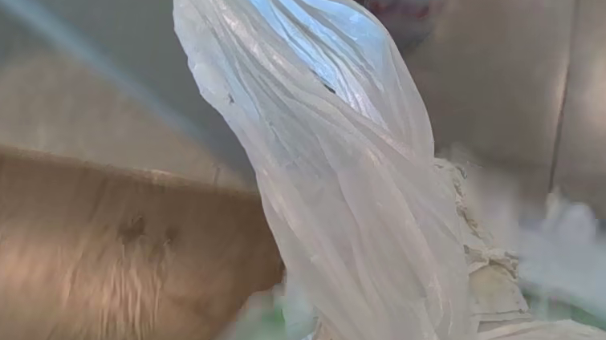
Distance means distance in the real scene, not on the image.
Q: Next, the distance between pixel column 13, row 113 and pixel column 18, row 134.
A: 6.6 centimetres
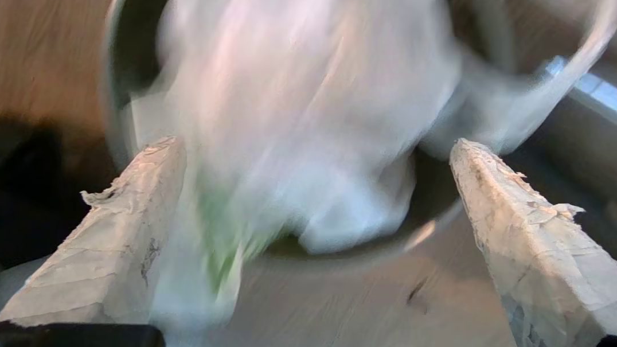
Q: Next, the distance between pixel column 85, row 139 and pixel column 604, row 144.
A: 72.5 centimetres
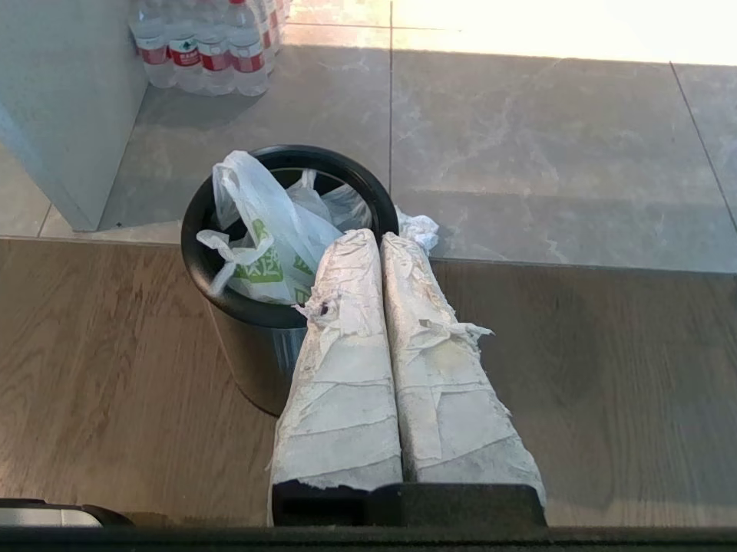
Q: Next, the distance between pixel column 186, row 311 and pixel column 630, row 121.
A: 95.6 centimetres
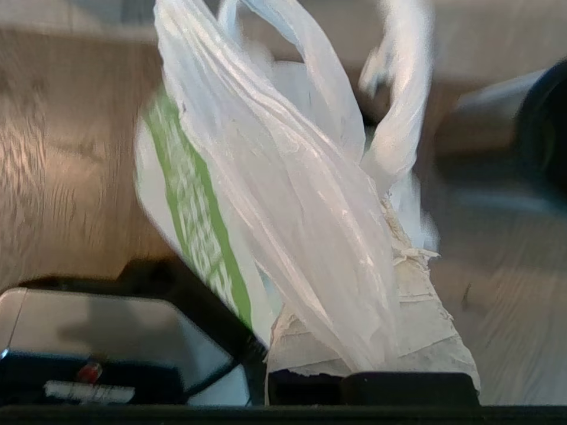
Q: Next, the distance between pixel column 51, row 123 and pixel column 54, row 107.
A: 3.5 centimetres
